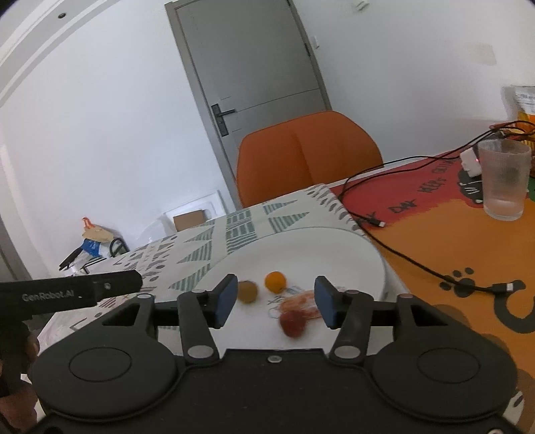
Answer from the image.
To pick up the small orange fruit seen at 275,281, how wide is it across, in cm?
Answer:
2.6 centimeters or so.
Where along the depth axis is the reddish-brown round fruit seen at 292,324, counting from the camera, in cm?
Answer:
That's 20.8 centimeters.
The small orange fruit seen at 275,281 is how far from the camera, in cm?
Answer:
Depth: 27.1 centimeters.
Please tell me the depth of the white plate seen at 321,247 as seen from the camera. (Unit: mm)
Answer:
It's 296 millimeters away.
